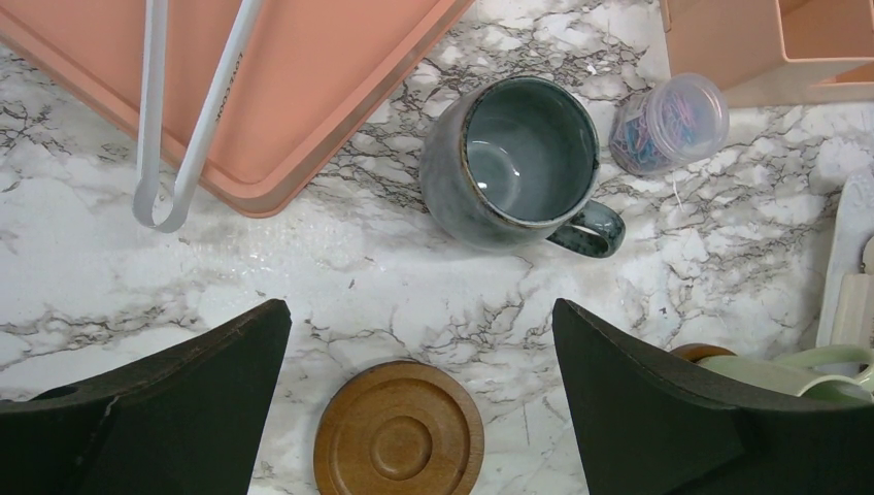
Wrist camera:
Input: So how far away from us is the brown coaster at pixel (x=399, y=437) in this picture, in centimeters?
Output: 28.5
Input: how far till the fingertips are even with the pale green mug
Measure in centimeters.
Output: 2.9
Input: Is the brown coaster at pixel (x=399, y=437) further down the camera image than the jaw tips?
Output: yes
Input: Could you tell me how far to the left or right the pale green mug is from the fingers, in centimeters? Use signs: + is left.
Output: -21.2
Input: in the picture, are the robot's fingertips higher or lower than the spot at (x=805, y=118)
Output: lower
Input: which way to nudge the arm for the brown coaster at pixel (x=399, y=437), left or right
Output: left
